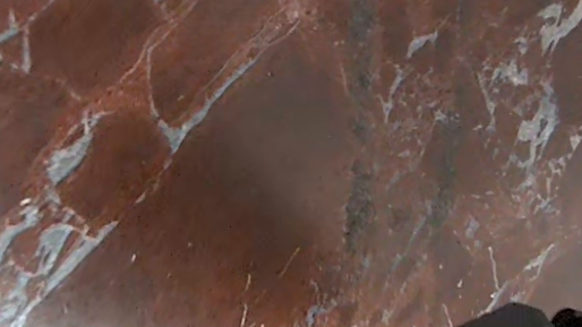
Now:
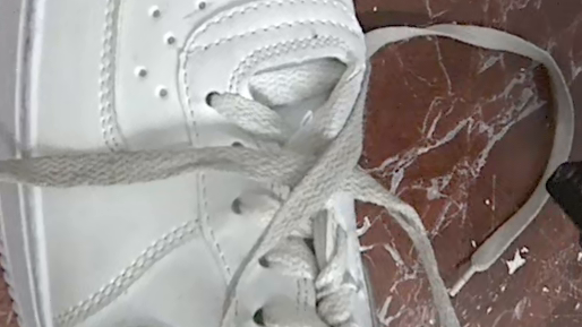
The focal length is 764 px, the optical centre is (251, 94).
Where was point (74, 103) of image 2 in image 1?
out of view
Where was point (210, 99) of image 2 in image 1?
out of view
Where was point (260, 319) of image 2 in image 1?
out of view
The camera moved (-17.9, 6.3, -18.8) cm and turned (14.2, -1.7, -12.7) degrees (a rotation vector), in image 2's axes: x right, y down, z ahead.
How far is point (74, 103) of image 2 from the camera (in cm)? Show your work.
Match in image 1: out of view, so can't triangulate
Estimated depth ≈ 19.4 cm
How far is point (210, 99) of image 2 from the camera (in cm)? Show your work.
Match in image 1: out of view, so can't triangulate
Estimated depth ≈ 18.8 cm
